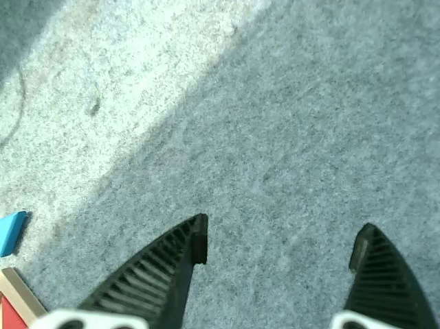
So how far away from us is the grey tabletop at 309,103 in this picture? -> 6.9 inches
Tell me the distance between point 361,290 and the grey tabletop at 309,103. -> 4.4 inches
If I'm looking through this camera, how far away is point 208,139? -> 7.4 inches
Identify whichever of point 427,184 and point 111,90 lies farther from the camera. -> point 111,90
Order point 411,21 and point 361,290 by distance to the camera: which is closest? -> point 361,290
